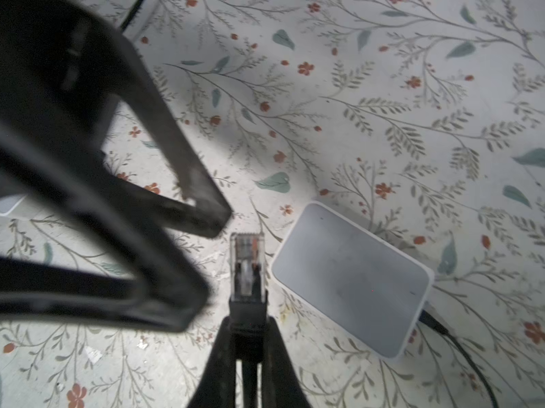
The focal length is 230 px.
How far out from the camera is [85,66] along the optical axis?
0.074m

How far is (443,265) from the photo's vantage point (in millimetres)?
200

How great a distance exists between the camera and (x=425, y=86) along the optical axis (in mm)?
241

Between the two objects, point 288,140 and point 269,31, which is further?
point 269,31

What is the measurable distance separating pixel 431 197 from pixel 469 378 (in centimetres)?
12.7

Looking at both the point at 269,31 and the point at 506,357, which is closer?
the point at 506,357

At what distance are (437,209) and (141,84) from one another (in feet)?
0.767

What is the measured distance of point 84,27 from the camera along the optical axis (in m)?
0.070

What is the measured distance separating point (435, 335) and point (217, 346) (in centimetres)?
18.9

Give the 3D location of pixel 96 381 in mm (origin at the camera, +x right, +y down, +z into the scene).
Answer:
(-144, 137, 177)

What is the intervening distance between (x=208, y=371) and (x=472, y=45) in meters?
0.349

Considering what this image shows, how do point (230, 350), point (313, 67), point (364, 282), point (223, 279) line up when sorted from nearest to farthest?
1. point (230, 350)
2. point (364, 282)
3. point (223, 279)
4. point (313, 67)

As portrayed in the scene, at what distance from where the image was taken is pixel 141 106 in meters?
0.079

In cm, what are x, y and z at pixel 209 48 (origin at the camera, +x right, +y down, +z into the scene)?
(-7.4, -16.9, 25.7)

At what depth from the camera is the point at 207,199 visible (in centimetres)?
9.2

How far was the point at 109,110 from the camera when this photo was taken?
0.081 m

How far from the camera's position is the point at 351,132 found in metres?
0.229
